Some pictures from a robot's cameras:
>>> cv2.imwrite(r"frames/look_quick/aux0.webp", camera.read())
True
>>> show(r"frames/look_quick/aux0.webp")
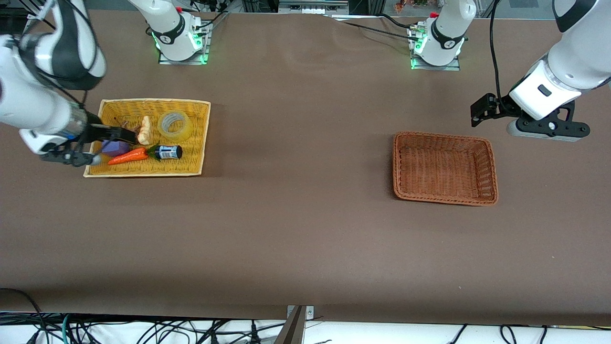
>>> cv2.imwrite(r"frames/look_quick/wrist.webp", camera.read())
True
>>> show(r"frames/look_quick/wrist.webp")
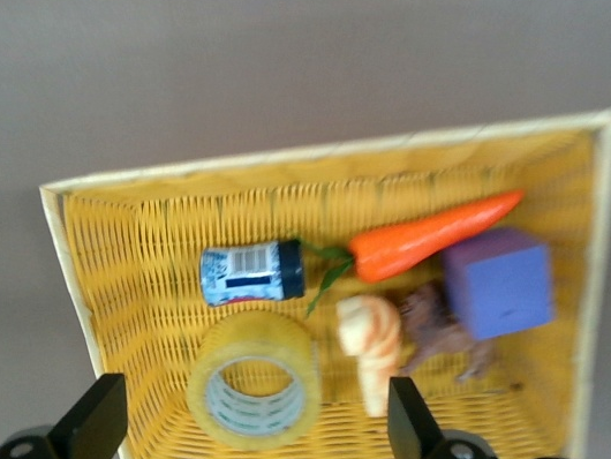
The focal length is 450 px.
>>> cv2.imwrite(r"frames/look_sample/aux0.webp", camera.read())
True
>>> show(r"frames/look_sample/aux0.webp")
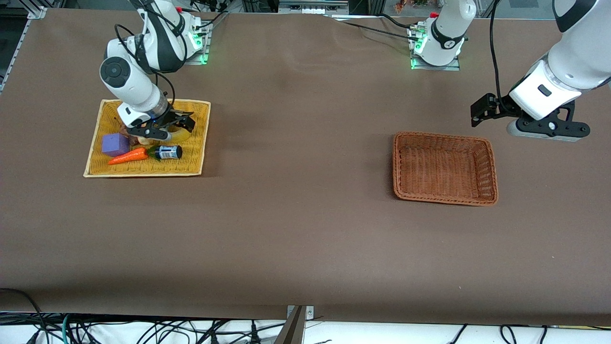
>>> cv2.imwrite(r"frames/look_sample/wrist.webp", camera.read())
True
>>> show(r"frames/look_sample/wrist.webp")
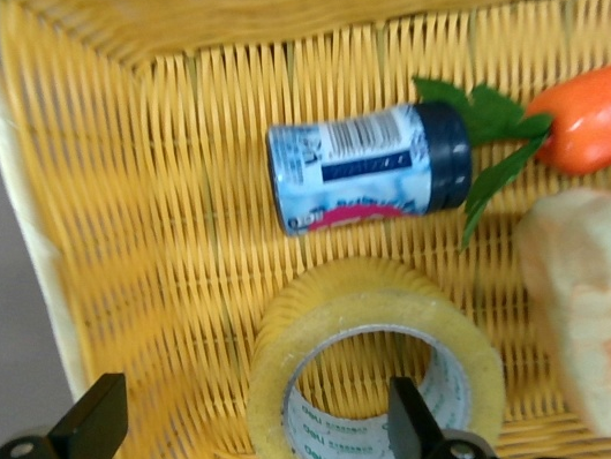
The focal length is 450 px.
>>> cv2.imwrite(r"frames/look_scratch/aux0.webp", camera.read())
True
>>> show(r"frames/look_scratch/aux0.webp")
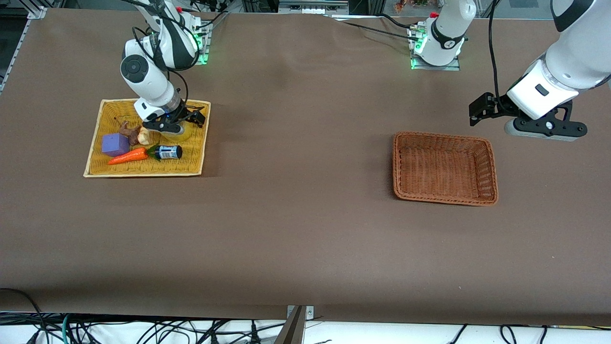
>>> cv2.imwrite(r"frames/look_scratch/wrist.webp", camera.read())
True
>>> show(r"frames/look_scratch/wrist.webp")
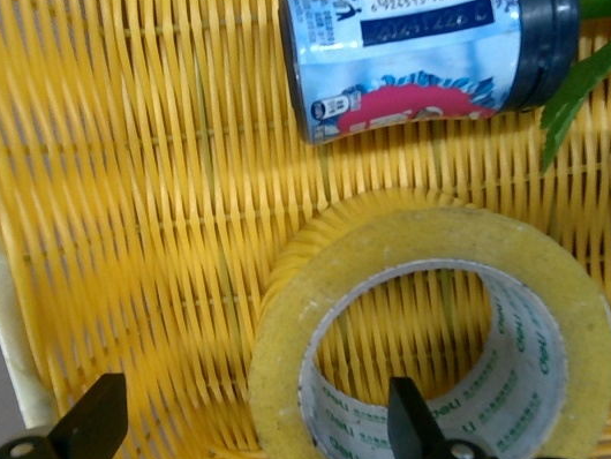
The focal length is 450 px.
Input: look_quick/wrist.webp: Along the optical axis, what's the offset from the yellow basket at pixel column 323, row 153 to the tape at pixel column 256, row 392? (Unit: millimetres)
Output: 139
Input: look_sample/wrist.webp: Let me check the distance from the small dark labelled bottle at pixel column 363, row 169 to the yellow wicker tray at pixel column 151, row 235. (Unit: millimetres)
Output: 110
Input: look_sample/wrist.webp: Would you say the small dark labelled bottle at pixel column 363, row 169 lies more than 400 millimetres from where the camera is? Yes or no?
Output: No
